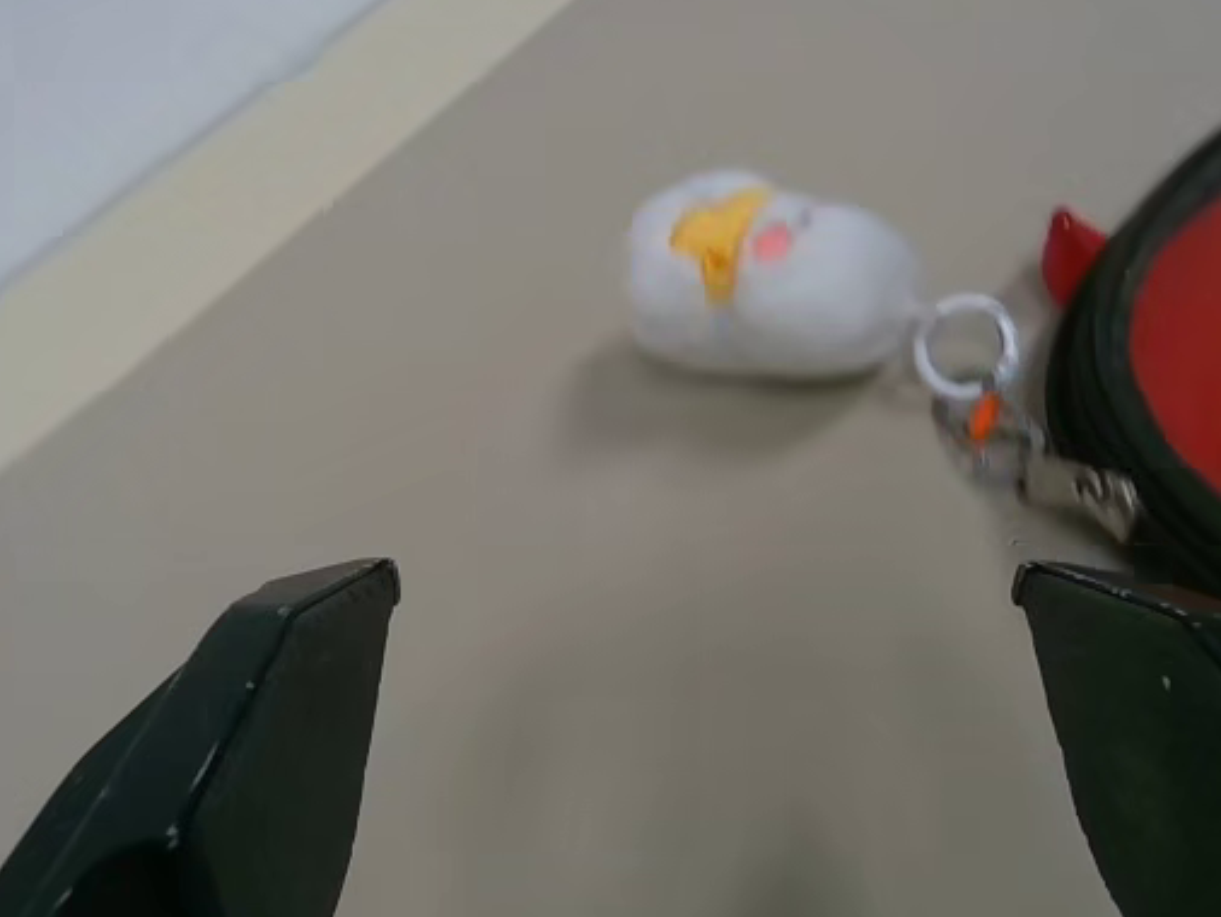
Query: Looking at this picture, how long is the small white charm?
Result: 6.1 centimetres
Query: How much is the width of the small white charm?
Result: 3.9 centimetres
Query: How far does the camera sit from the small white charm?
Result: 18.7 centimetres
